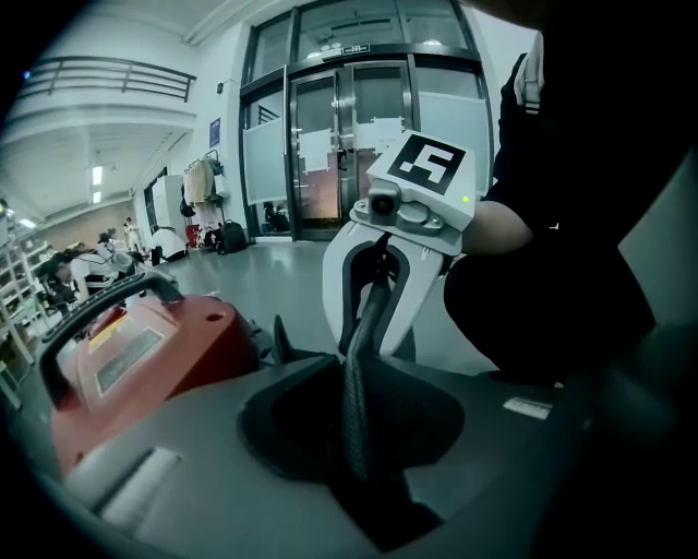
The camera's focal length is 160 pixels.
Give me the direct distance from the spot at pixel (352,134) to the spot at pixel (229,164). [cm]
171.2 centimetres
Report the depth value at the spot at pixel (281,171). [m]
1.867 metres
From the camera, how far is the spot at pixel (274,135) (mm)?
1666 millimetres
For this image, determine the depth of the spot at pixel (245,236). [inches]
87.3 inches
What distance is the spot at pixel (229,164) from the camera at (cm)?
170.4 centimetres
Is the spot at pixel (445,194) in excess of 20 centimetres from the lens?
no
